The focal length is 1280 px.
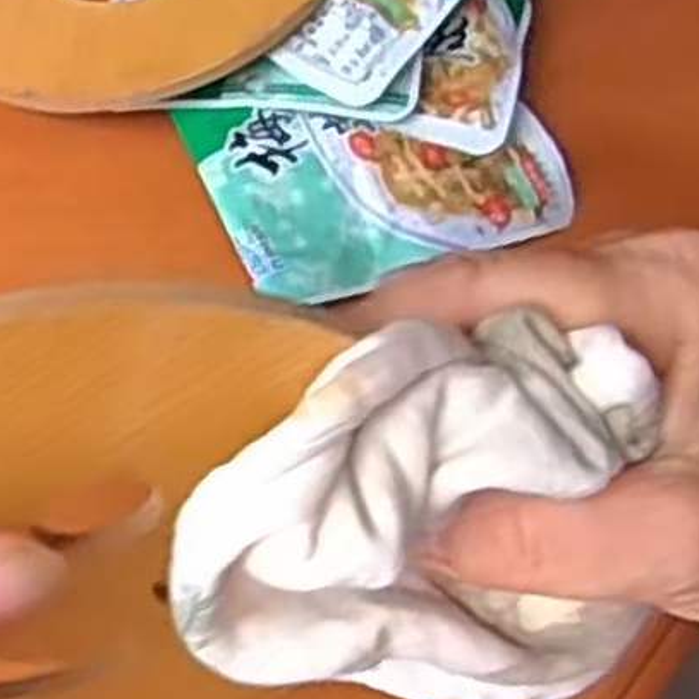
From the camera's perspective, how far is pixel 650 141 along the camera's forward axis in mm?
483

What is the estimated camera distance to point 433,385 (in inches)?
8.18

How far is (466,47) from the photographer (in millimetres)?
470

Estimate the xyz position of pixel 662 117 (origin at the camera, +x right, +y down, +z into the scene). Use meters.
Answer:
(0.113, -0.084, 0.488)

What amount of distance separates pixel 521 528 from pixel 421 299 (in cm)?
4.4

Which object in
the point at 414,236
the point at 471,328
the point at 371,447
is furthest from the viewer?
the point at 414,236

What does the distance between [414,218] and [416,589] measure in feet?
0.744

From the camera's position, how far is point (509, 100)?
46.3 centimetres

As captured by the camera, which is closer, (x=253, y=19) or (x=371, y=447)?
(x=371, y=447)

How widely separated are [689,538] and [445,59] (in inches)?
11.10

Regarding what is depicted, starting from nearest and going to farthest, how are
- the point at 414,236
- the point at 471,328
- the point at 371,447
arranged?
the point at 371,447, the point at 471,328, the point at 414,236

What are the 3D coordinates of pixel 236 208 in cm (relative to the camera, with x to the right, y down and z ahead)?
(-3.8, -4.7, 43.2)

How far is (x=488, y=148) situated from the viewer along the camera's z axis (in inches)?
18.02

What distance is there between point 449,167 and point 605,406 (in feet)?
0.802

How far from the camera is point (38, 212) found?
43.7 cm

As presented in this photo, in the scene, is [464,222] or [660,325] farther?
[464,222]

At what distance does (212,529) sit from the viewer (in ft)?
0.650

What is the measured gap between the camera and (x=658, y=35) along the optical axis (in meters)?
0.511

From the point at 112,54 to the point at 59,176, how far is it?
0.150 ft

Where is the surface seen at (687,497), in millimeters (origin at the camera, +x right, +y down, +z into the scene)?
(57, 25, 223)

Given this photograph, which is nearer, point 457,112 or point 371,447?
point 371,447

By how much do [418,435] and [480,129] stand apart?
26.8cm

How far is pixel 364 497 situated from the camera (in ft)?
0.659
